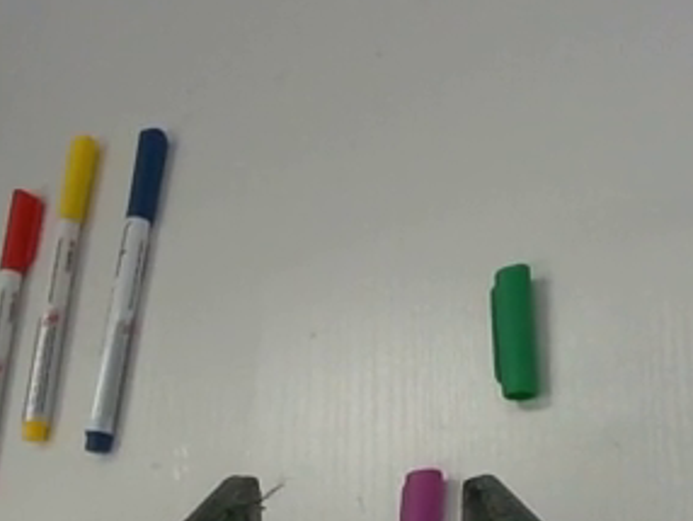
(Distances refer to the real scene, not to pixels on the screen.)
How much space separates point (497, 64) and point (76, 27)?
0.250m

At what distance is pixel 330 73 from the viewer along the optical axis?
391 millimetres

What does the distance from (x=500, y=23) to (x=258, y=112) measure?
0.353 ft

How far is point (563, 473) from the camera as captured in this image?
27.3 centimetres

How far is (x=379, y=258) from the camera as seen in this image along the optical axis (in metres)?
0.341

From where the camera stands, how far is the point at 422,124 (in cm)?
35.6

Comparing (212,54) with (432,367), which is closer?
(432,367)

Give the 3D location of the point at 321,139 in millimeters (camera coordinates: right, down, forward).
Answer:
(-10, -46, 380)

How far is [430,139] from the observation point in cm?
35.1

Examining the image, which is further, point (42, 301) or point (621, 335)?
point (42, 301)

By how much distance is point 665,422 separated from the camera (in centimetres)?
26.4

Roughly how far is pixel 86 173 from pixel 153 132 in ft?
0.143

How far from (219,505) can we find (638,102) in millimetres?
230

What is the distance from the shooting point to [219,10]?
0.446 metres

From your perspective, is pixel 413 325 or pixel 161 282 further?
pixel 161 282

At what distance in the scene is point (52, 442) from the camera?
39.3 centimetres

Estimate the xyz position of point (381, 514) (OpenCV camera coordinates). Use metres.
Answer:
(0.011, 0.082, 0.299)

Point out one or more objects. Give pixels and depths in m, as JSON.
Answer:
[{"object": "green cap", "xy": [514, 333], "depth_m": 0.291}]
